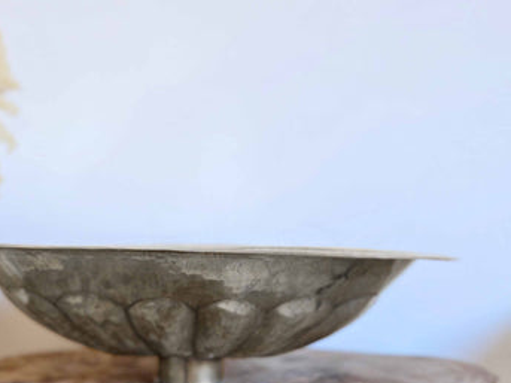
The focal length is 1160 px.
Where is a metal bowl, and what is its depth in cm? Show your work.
Position in the image: (189, 298)
Edge pixels: (2, 289), (373, 298)
Apparent size = √((373 − 2)² + (298 − 289)²) = 371 px
Actual size ≈ 29.7 cm
Distance from the camera = focal length × actual size ÷ apparent size = 1160 × 29.7 ÷ 371 = 92.9 cm
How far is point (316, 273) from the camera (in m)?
0.916
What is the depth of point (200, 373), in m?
1.031
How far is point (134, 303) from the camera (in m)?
0.927
